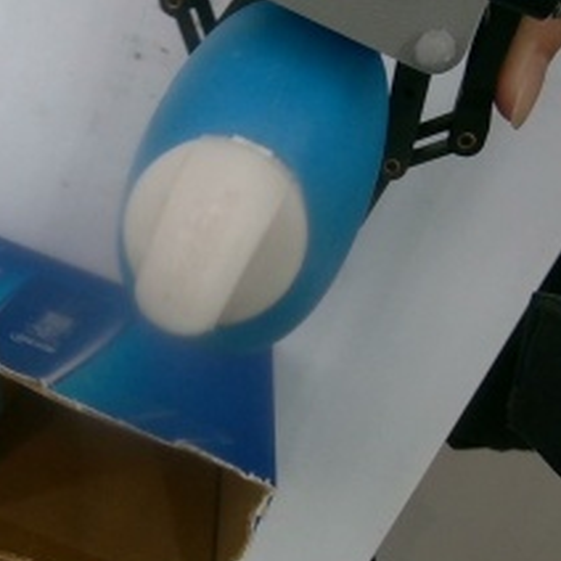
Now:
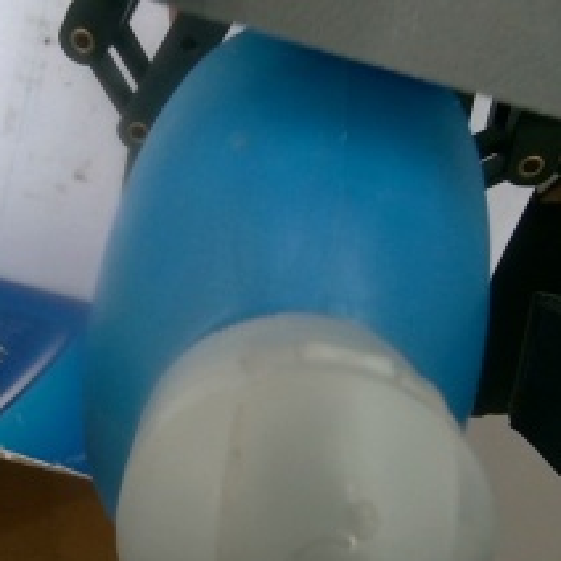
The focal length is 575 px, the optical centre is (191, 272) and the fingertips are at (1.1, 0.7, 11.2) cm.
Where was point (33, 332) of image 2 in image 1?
[98, 312]
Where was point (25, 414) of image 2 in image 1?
[93, 376]
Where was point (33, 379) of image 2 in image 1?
[99, 349]
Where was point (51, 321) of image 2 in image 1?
[113, 306]
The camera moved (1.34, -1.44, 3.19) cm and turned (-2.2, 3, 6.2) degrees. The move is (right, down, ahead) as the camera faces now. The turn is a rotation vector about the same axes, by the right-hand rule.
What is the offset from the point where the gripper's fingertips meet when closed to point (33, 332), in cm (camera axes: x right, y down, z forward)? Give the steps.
Match in image 1: (98, 312)
Lens distortion: small
Without the rotation = (98, 312) rotated by (2.2, -3, -6.2) degrees = (71, 302)
Disparity in x = 71 − 33 = 38 px
Pixels from centre = 71 − 191 = -120 px
Depth = (focal length × move right − pixels from centre × move ahead) / disparity = (575 × 1.34 − (-120) × 3.19) / 38 = (770.5 − (-382.8)) / 38 = 1153.3 / 38 = 30.3 cm
Right of the camera = (x − centre x) × depth / focal length = (33 − 191) × 30.3 / 575 = -8.3 cm
Down from the camera = (y − centre y) × depth / focal length = (332 − 272) × 30.3 / 575 = 3.2 cm
From the fingertips = (right, down, depth) − fingertips = (-8.3, 3.2, 30.3) − (1.1, 0.7, 11.2) = (-9.4, 2.5, 19.1) cm
Between the fingers? no
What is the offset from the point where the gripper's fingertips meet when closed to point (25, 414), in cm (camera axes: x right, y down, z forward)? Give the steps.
Match in image 1: (93, 376)
Lens distortion: small
Without the rotation = (93, 376) rotated by (2.2, -3, -6.2) degrees = (73, 366)
Disparity in x = 73 − 25 = 48 px
Pixels from centre = 73 − 191 = -118 px
Depth = (focal length × move right − pixels from centre × move ahead) / disparity = (575 × 1.34 − (-118) × 3.19) / 48 = (770.5 − (-376.42)) / 48 = 1146.92 / 48 = 23.9 cm
Right of the camera = (x − centre x) × depth / focal length = (25 − 191) × 23.9 / 575 = -6.9 cm
Down from the camera = (y − centre y) × depth / focal length = (414 − 272) × 23.9 / 575 = 5.9 cm
From the fingertips = (right, down, depth) − fingertips = (-6.9, 5.9, 23.9) − (1.1, 0.7, 11.2) = (-8.0, 5.2, 12.7) cm
Between the fingers? no
